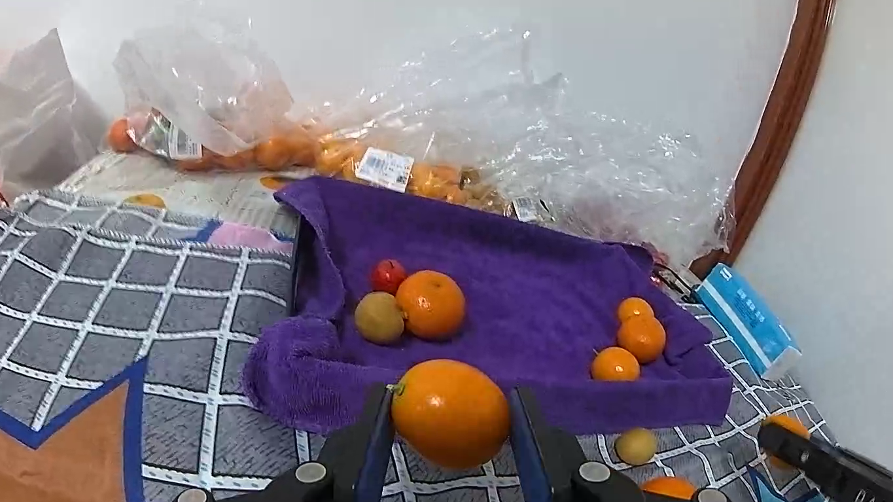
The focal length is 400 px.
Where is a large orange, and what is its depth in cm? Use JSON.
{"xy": [450, 413], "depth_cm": 10.3}
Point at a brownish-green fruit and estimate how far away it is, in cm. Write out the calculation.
Location: (379, 319)
Opposite edges: (379, 291), (379, 343)
Apparent size = 343 - 291 = 52 px
Actual size ≈ 2.8 cm
Depth = focal length × actual size / apparent size = 400 × 2.8 / 52 = 21.5 cm
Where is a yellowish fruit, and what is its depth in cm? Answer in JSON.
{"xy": [636, 444], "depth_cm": 20.4}
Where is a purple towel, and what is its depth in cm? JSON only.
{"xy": [523, 266], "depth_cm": 36.8}
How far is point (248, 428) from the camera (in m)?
0.144
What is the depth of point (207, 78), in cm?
23.0
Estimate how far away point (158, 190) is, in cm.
26.3
